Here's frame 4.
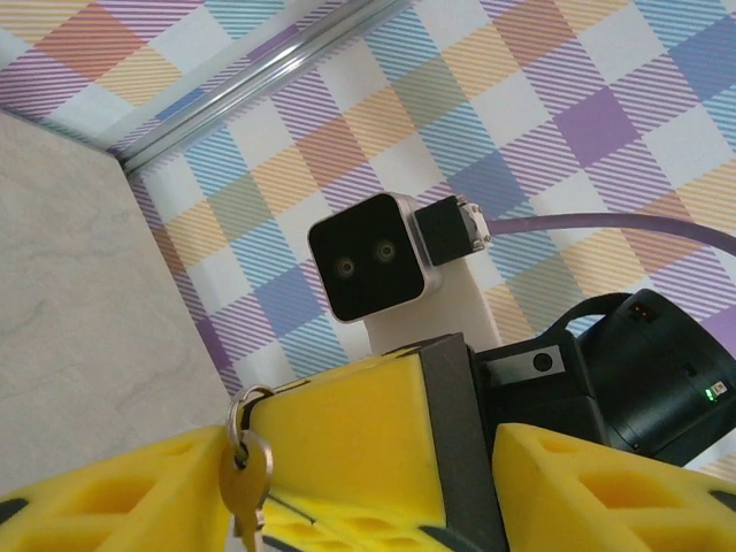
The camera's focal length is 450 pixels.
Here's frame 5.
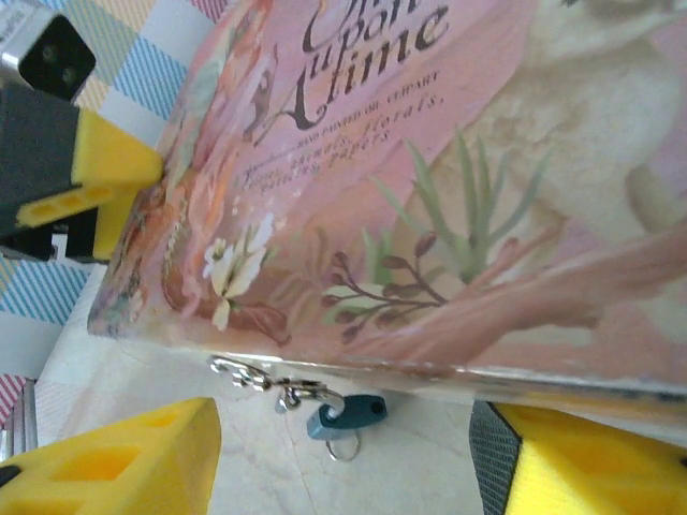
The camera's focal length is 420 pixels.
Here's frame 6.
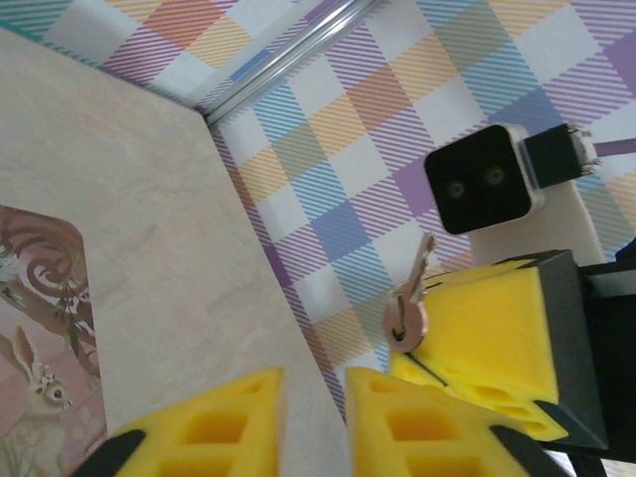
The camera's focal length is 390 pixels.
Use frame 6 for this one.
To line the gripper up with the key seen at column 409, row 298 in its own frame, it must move 14 mm up.
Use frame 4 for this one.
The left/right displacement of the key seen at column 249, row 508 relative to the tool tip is 21 mm left.
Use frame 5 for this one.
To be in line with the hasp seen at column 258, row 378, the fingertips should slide 24 mm left.
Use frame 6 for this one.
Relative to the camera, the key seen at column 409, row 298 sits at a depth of 101 mm.
